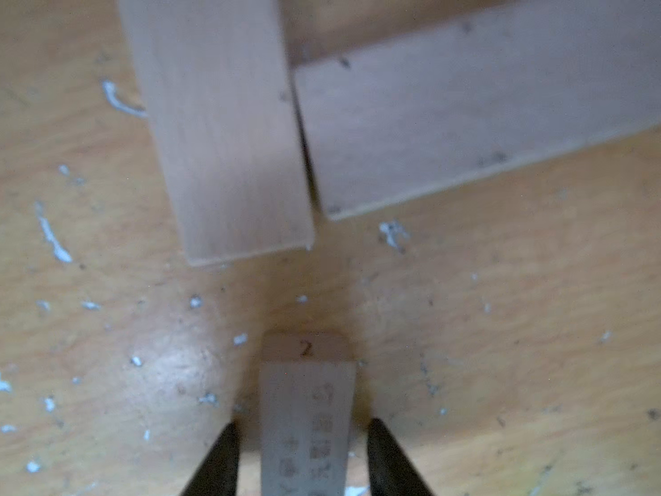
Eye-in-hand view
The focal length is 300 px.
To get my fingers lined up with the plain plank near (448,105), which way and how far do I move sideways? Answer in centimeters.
3.0 to the right

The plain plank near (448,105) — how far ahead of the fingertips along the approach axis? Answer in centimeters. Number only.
0.5

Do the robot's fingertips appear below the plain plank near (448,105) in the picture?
yes

